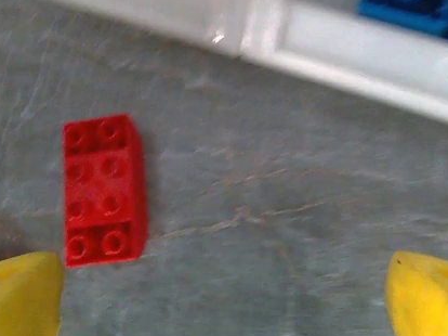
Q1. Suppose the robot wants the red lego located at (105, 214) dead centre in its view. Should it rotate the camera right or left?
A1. left

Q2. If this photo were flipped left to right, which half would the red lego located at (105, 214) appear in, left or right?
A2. right

